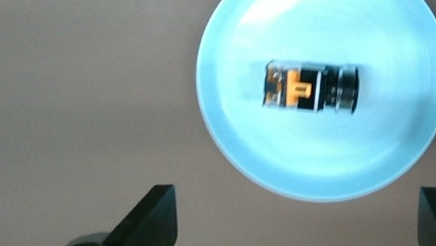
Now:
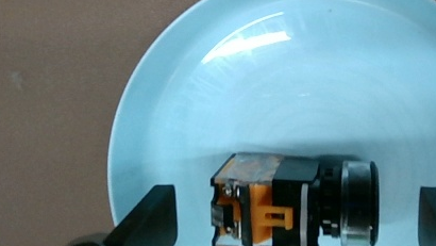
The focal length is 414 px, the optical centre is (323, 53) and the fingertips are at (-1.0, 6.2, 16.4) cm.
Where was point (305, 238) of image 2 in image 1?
[317, 102]
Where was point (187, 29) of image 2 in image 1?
out of view
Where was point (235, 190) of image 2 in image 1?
[279, 73]
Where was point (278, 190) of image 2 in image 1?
[304, 74]
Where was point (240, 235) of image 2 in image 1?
[279, 100]
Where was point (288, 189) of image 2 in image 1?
[310, 73]
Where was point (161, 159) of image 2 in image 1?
[228, 61]
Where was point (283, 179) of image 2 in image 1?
[307, 68]
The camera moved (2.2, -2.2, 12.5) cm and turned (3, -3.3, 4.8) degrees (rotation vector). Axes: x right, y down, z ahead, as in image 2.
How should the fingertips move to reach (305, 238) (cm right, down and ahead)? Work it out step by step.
In image 1: (317, 102)
Lens distortion: small
Without the rotation = (317, 102) rotated by (-3, 3.3, -4.8) degrees = (346, 124)
Shift in y = 124 − 238 = -114 px
Pixels from centre = 124 − 53 = 71 px
Depth = (focal length × move down − pixels from centre × move ahead) / shift = (414 × (-2.2) − 71 × 12.5) / (-114) = (-910.8 − 887.5) / (-114) = -1798.3 / (-114) = 15.8 cm
Right of the camera = (x − centre x) × depth / focal length = (305 − 323) × 15.8 / 414 = -0.7 cm
Down from the camera = (y − centre y) × depth / focal length = (238 − 53) × 15.8 / 414 = 7.1 cm
Offset = (right, down, depth) − fingertips = (-0.7, 7.1, 15.8) − (-1.0, 6.2, 16.4) = (0.3, 0.9, -0.6) cm
If I closed now, would that point be between the fingertips? yes
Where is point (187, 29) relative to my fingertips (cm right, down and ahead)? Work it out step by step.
In image 1: out of view, so can't triangulate
Depth by eye ≈ 17.7 cm
Right of the camera = (x − centre x) × depth / focal length = (187 − 323) × 17.7 / 414 = -5.8 cm
Down from the camera = (y − centre y) × depth / focal length = (29 − 53) × 17.7 / 414 = -1.0 cm
Offset = (right, down, depth) − fingertips = (-5.8, -1.0, 17.7) − (-1.0, 6.2, 16.4) = (-4.8, -7.2, 1.3) cm
If I closed now, would that point be between the fingertips? no
